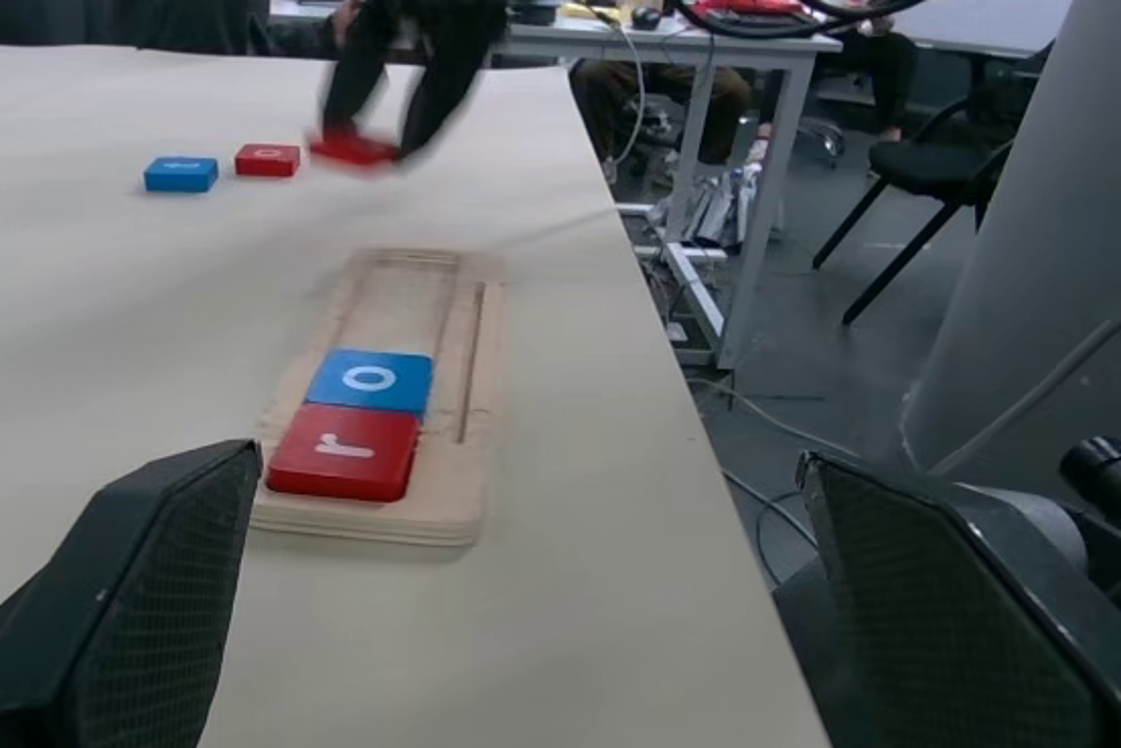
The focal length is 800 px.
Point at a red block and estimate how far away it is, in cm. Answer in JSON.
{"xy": [339, 453], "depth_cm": 18.5}
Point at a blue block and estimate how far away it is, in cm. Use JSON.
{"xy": [357, 378], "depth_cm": 21.4}
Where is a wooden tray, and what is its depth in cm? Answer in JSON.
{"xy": [402, 301], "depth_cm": 27.4}
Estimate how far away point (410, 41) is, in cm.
33.3
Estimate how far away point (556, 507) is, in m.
0.191
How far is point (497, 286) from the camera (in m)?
0.284
